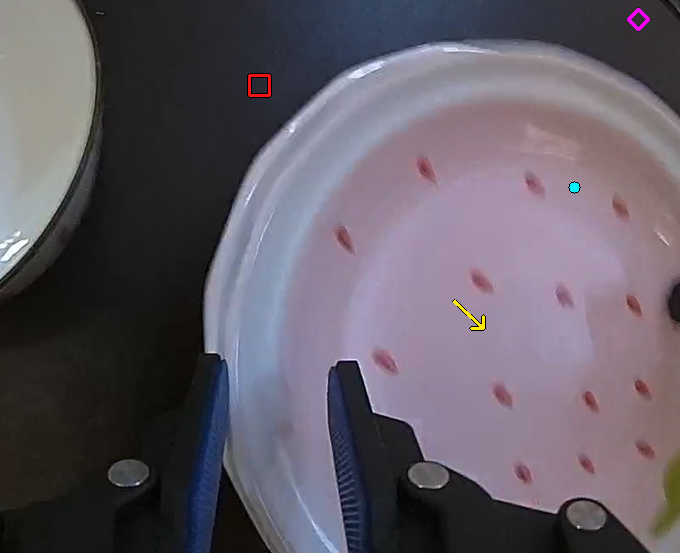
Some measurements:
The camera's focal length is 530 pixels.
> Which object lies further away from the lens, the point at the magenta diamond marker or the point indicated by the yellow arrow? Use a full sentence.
In this photo, of the point at the magenta diamond marker and the point indicated by the yellow arrow, the more distant one is the point at the magenta diamond marker.
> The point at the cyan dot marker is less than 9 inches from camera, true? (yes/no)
Yes
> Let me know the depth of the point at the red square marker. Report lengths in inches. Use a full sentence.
From the viewpoint of this photo, the point at the red square marker is 7.3 inches away.
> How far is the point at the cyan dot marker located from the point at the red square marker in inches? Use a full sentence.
The straight-line distance between the point at the cyan dot marker and the point at the red square marker is 4.8 inches.
